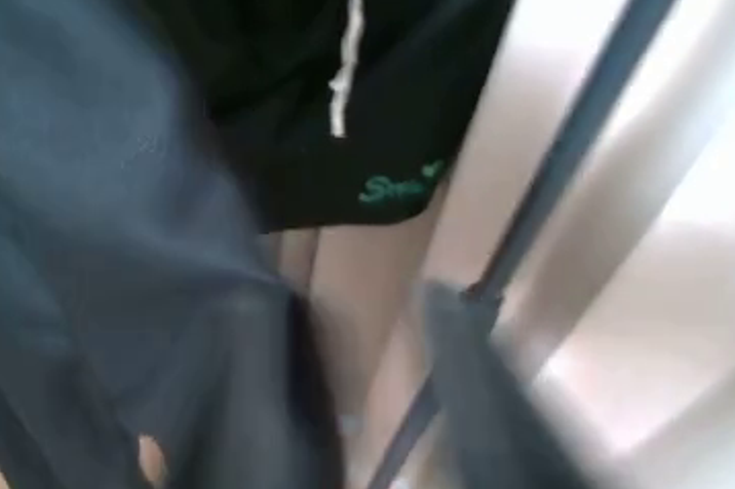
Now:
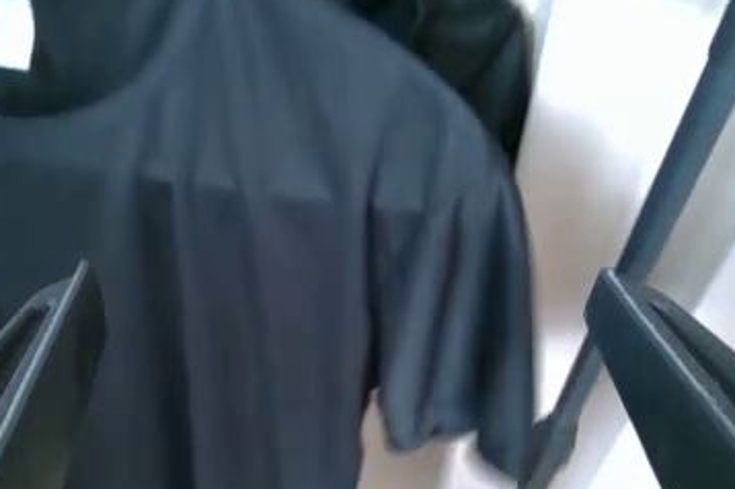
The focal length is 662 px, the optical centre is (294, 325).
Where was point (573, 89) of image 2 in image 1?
out of view
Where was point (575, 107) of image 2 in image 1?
out of view
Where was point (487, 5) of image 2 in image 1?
out of view
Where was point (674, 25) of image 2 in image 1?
out of view
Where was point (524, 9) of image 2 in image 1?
out of view
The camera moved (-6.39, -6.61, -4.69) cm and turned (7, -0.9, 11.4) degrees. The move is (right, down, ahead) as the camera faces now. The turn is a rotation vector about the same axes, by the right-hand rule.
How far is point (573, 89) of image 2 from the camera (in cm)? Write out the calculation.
In image 1: out of view, so can't triangulate
Depth by eye ≈ 54.3 cm
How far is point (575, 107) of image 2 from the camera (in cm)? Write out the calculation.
In image 1: out of view, so can't triangulate
Depth by eye ≈ 55.3 cm
